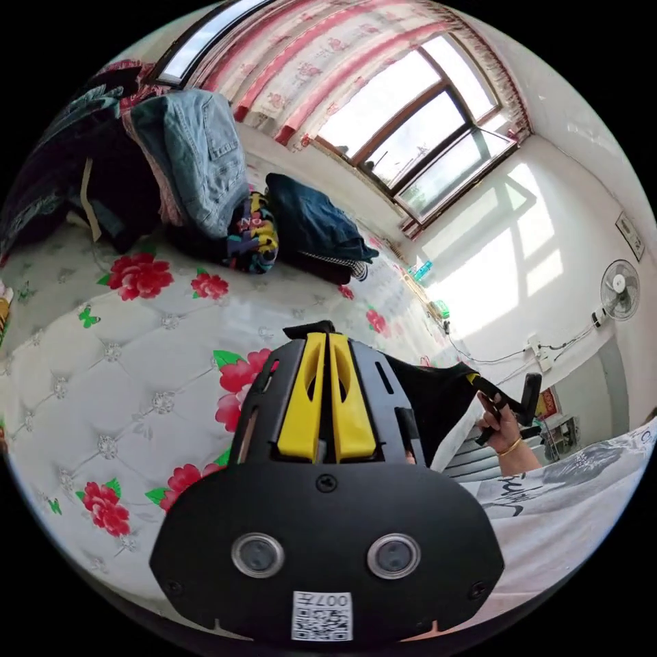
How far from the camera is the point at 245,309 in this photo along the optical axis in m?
0.393

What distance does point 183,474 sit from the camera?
0.172 m

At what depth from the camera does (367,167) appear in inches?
57.77

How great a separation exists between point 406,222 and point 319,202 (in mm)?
1774

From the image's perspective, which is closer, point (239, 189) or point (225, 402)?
point (225, 402)

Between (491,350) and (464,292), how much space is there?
594 mm

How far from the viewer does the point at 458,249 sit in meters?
1.578

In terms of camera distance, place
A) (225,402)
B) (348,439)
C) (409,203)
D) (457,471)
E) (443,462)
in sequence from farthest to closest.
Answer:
(409,203)
(457,471)
(443,462)
(225,402)
(348,439)

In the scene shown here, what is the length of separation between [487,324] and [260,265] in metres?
1.831

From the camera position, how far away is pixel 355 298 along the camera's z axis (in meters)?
0.736

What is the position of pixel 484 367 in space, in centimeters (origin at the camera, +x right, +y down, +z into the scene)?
(135.7, 29.1, 136.8)

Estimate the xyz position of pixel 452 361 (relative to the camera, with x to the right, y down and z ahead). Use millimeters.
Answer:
(857, 185, 1205)

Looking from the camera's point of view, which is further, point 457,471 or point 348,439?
point 457,471

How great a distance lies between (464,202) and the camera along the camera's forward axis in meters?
1.366

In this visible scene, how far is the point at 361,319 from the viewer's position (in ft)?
2.214

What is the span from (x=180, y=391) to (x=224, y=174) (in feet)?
1.433

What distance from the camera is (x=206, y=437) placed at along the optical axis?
8.77 inches

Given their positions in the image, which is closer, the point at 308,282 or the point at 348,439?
the point at 348,439

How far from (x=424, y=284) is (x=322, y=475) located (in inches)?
83.95

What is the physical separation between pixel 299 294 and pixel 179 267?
1.043 ft

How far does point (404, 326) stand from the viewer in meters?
0.918

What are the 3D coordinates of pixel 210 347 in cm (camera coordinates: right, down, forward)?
(-21.3, 2.2, 30.2)

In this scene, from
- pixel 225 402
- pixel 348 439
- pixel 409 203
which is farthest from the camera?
pixel 409 203
